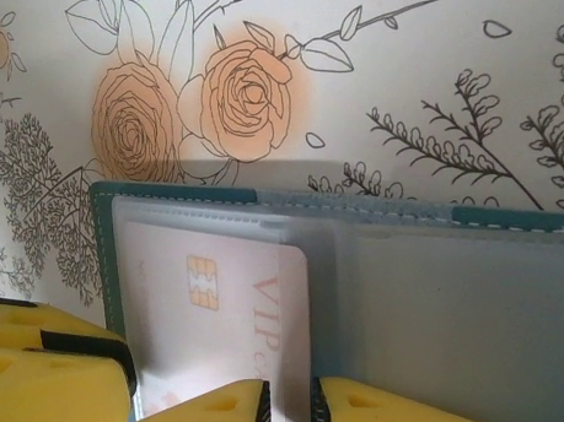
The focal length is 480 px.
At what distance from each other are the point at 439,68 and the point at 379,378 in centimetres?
5.4

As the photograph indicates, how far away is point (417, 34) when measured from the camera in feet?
0.264

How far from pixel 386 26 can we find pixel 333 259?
1.63 inches

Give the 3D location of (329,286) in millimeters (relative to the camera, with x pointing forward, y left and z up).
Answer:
(84, -8, -13)

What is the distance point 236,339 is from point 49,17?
0.115m

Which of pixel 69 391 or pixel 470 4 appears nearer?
pixel 470 4

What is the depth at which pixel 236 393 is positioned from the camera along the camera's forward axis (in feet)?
0.270

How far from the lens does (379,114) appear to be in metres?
0.087

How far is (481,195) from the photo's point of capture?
79mm

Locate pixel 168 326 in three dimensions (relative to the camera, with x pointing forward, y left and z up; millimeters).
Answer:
(115, 27, -28)

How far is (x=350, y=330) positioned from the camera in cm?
8.4

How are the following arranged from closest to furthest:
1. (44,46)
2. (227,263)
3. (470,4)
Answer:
(470,4), (227,263), (44,46)

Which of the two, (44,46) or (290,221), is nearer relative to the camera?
(290,221)

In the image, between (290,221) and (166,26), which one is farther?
(166,26)

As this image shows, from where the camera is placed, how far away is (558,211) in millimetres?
72

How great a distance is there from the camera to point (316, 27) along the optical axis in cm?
9.2

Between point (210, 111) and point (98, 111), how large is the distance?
0.046 meters

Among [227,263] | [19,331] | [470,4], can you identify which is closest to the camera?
[470,4]

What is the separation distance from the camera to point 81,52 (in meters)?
0.139

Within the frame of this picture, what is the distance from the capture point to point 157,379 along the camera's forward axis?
124 mm

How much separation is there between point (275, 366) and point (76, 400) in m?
0.043

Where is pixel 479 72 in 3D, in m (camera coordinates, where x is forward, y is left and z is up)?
(0.075, -0.031, 0.022)
